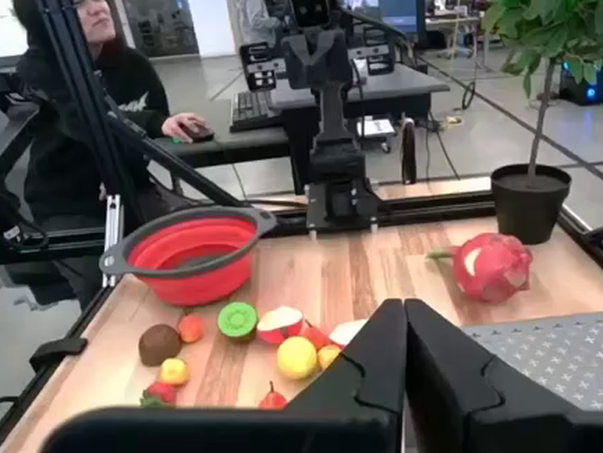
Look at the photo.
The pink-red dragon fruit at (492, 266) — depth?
0.534 m.
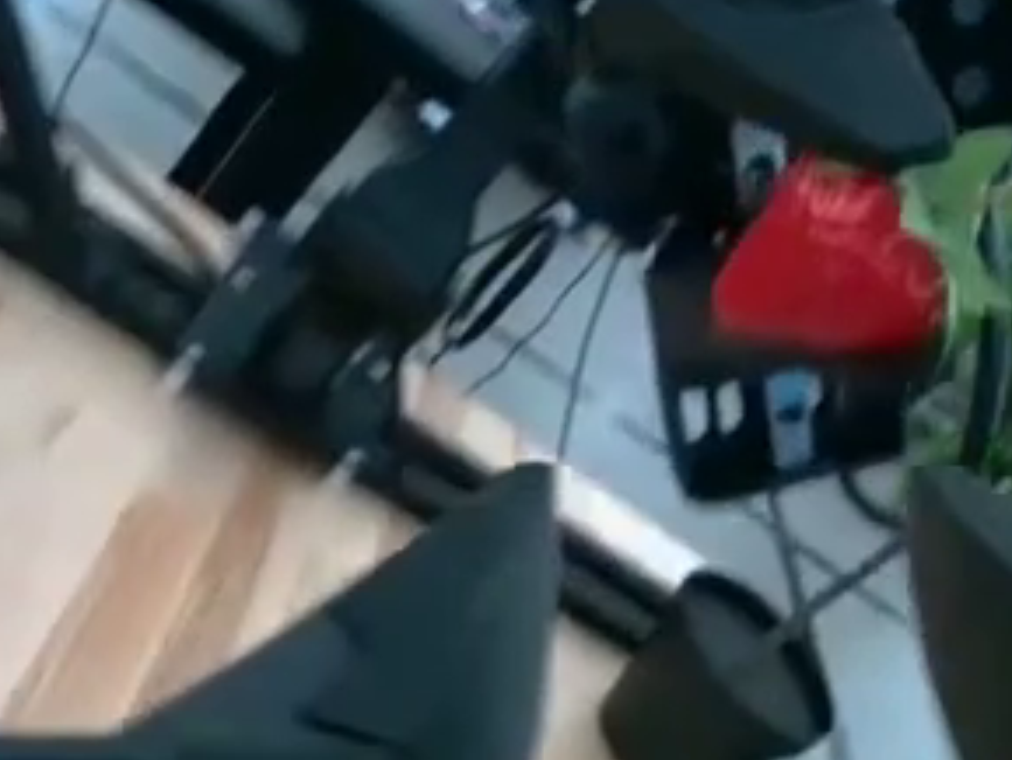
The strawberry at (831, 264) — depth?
0.163 m.
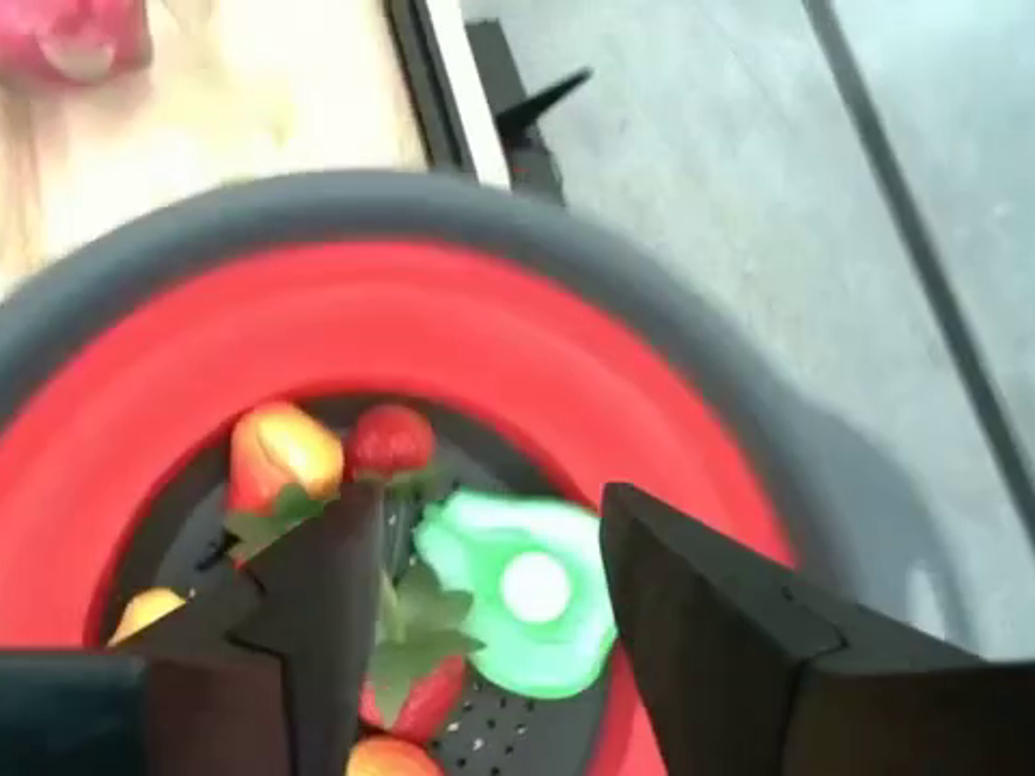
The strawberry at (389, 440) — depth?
0.191 m.
